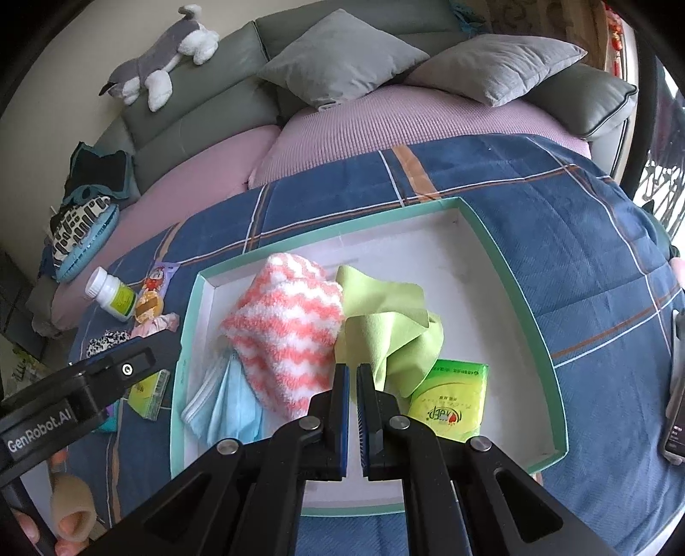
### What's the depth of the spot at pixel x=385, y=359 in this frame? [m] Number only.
0.139

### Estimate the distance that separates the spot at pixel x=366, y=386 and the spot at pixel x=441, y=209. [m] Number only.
0.194

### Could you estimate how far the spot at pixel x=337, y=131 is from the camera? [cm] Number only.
45.4

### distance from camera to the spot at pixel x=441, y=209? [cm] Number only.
22.8

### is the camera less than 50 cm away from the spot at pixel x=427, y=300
Yes.

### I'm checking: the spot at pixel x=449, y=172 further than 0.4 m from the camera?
No.

